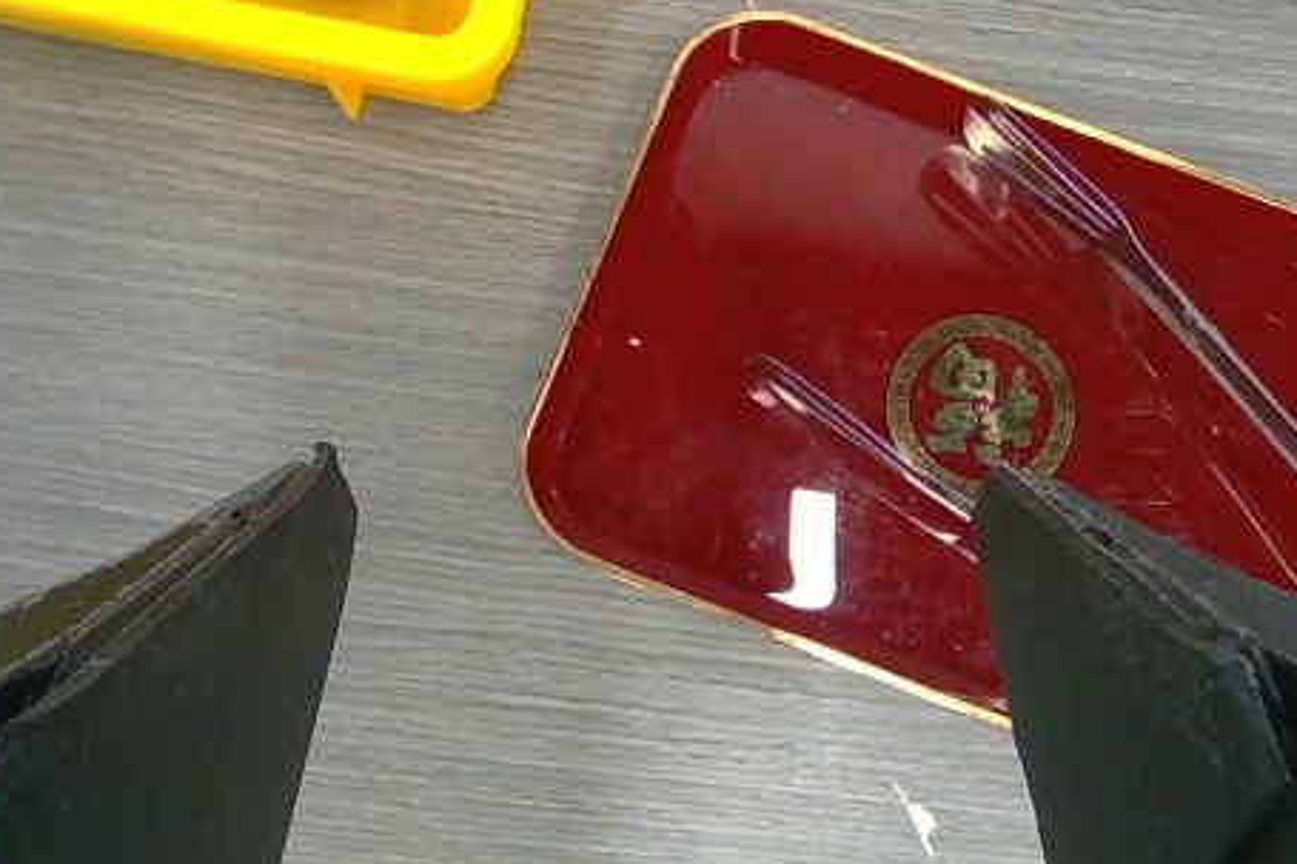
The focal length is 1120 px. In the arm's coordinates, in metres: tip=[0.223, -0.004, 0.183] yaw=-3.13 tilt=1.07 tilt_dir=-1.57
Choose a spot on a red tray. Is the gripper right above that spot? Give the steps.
Red tray: pixel (791, 232)
Spot straight below the gripper: (664, 541)
Offset right in the picture ≈ 0.037 m
Offset up in the picture ≈ 0.091 m
Picture right, in the arm's axes = (cos(yaw), sin(yaw)) = (cos(-3.13), sin(-3.13)) = (-1.000, -0.012)
Picture up, in the arm's axes = (-sin(yaw), cos(yaw)) = (0.012, -1.000)
Move = offset right × picture right + offset up × picture up = 0.037 × (-1.000, -0.012) + 0.091 × (0.012, -1.000) = (-0.036, -0.091) m
Goal = tip + move = (0.223, -0.004) + (-0.036, -0.091) = (0.187, -0.095) m
Length of the move = √((-0.036)² + (-0.091)²) = 0.098 m
Lined up (within 0.02 m)? 0.098 ≥ 0.02, so no
